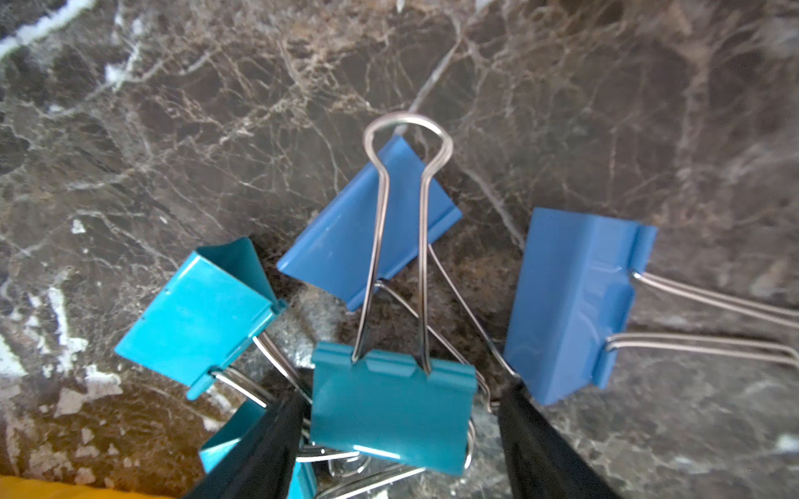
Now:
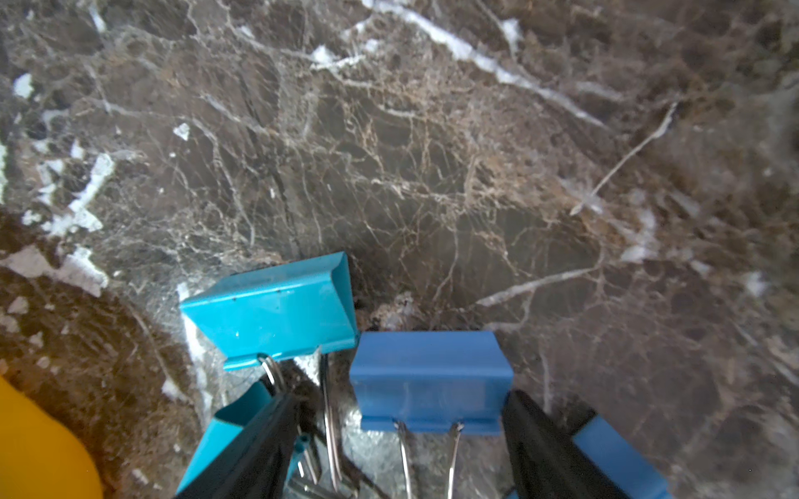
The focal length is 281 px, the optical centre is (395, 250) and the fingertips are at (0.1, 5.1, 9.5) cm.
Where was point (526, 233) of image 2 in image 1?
[372, 68]
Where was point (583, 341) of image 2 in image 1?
[497, 124]
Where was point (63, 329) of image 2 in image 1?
[120, 431]
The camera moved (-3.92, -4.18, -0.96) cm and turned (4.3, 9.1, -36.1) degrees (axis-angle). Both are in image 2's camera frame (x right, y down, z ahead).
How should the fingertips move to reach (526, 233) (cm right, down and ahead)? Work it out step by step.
Same point in image 1: (372, 68)
Lens distortion: small
Corrected for the turn = (372, 68) rotated by (-4.3, -9.1, 36.1) degrees = (432, 103)
Disparity in y = 103 - 233 = -130 px
Pixels from centre = 103 - 250 = -147 px
Depth = (focal length · move down - pixels from centre · move ahead) / disparity = (281 · (-4.18) - (-147) · (-0.96)) / (-130) = (-1174.58 - 141.12) / (-130) = -1315.7 / (-130) = 10.1 cm
Right of the camera = (x - centre x) · depth / focal length = (526 - 395) · 10.1 / 281 = 4.7 cm
Down from the camera = (y - centre y) · depth / focal length = (233 - 250) · 10.1 / 281 = -0.6 cm
From the fingertips = (right, down, depth) - fingertips = (4.7, -0.6, 10.1) - (0.1, 5.1, 9.5) = (4.6, -5.7, 0.6) cm
If I closed now, would that point be between the fingertips? no
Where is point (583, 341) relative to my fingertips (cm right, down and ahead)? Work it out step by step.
Same point in image 1: (497, 124)
Lens distortion: small, but non-square pixels can throw off triangulation
Depth by eye ≈ 10.7 cm
Right of the camera ≈ 7.2 cm
Down from the camera ≈ 3.3 cm
From the fingertips = (right, down, depth) - fingertips = (7.2, 3.3, 10.7) - (0.1, 5.1, 9.5) = (7.1, -1.8, 1.2) cm
If I closed now, would that point be between the fingertips? no
